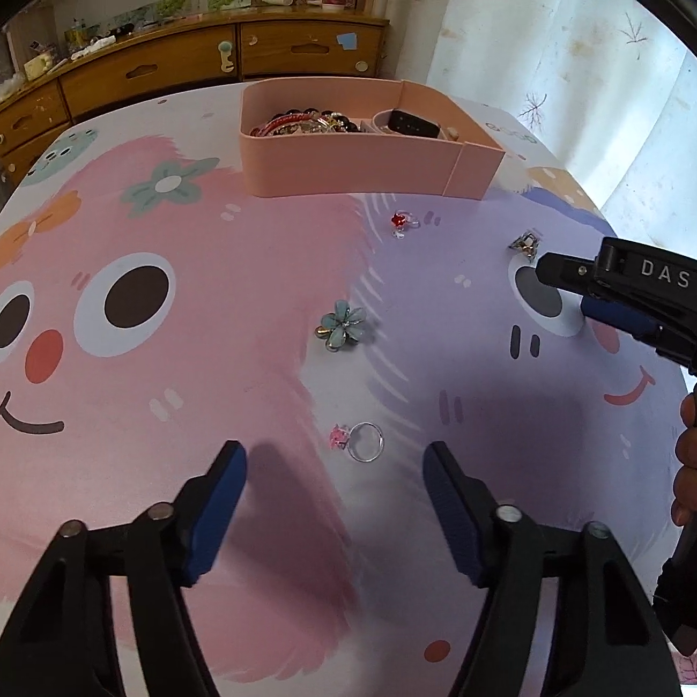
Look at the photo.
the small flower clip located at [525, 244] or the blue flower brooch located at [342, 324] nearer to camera blue flower brooch
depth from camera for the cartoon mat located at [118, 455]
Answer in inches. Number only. 4.9
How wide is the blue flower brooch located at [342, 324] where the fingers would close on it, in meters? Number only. 0.020
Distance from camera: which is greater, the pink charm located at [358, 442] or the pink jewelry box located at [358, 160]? pink jewelry box
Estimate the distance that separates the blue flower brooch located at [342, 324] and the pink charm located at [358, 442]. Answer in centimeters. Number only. 5.2
